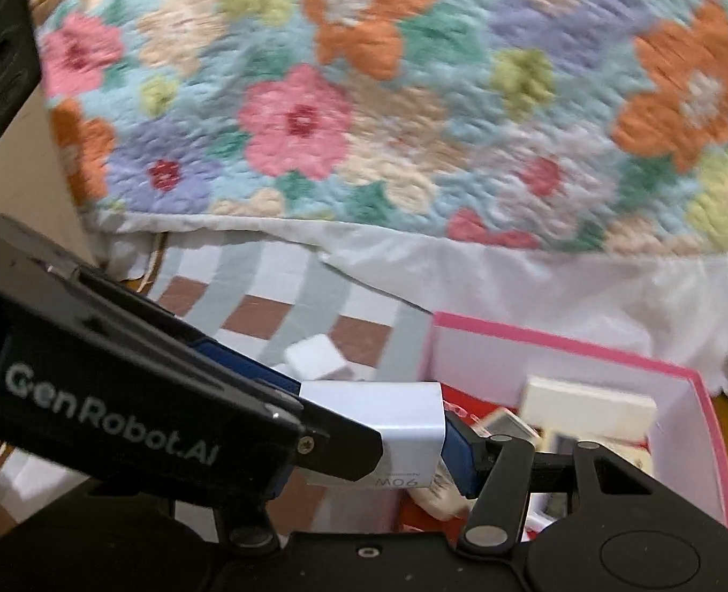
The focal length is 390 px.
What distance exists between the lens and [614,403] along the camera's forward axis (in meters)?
0.310

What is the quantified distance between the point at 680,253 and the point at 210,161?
58.1 centimetres

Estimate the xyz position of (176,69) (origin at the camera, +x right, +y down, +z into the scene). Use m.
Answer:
(-0.241, -0.299, 0.414)

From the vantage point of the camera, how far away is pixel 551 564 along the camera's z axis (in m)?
0.043

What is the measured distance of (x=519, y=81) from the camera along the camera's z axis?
0.290 meters

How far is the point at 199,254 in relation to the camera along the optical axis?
1.824ft

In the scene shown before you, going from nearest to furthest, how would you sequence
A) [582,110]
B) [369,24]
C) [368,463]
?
[368,463] < [582,110] < [369,24]

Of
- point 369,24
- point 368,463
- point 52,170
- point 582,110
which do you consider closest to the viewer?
point 368,463

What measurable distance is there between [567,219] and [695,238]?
15.6 cm

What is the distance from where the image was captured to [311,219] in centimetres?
50.0

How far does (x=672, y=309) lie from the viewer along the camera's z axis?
13.80 inches

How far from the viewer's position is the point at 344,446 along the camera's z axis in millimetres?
101

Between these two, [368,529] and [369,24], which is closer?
[368,529]

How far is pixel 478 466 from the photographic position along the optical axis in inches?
3.58

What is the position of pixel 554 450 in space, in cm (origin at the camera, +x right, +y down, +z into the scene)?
(17.5, 13.8, 31.5)

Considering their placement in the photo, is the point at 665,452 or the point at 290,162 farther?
the point at 290,162

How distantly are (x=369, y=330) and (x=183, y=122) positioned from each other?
363mm

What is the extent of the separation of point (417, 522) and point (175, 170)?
0.500 meters

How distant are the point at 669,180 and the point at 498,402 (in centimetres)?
28.7

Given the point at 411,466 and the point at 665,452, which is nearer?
the point at 411,466

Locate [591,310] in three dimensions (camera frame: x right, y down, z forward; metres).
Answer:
(0.272, 0.012, 0.420)

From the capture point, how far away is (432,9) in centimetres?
30.0

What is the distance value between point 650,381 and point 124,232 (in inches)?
27.12
